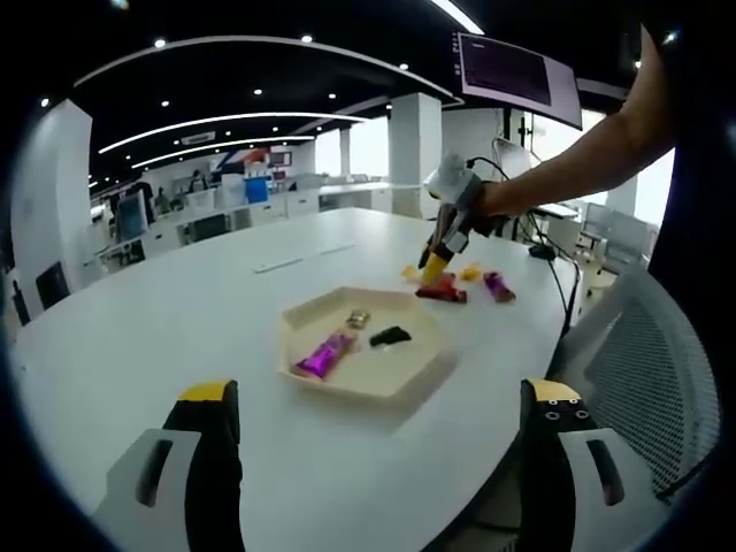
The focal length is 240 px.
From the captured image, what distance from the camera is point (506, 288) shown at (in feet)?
1.371

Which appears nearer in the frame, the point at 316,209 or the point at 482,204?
the point at 482,204

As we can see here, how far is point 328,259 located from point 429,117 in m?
4.311

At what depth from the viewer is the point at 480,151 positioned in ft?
12.960

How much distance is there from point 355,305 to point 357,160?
6001 millimetres

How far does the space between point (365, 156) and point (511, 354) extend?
235.92 inches

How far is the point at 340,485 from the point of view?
14.1 cm

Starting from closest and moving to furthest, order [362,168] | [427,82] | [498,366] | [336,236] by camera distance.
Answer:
[498,366] → [336,236] → [427,82] → [362,168]

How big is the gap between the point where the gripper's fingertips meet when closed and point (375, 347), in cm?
17.7

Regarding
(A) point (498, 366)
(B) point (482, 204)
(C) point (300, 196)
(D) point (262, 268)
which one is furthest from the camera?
(C) point (300, 196)

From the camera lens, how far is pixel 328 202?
3455 millimetres

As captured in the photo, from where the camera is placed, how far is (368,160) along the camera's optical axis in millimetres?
5388

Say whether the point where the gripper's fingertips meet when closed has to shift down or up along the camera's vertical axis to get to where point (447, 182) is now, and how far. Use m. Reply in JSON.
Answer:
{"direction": "up", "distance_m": 0.196}

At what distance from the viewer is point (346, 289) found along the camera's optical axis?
384 millimetres

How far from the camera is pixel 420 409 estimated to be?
8.48 inches

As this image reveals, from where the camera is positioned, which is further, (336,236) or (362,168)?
(362,168)

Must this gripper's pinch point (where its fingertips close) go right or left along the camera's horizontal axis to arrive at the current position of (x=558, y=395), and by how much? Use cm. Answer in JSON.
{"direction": "right", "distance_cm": 8.4}

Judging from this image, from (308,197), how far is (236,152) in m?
4.866

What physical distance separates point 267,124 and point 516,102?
645.5 cm

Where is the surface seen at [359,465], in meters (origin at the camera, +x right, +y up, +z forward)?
(-0.015, -0.156, 0.161)

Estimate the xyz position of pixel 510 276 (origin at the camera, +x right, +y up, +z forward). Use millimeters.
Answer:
(305, 7, 500)

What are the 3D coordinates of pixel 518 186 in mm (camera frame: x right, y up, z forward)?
(206, 135, 293)

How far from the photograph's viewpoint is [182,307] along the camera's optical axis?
379 millimetres

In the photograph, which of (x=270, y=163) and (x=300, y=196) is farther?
(x=270, y=163)

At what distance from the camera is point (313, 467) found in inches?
6.11

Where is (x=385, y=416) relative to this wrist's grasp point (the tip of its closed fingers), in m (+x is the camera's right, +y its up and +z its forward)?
(0.011, -0.082, 0.085)

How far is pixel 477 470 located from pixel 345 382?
163mm
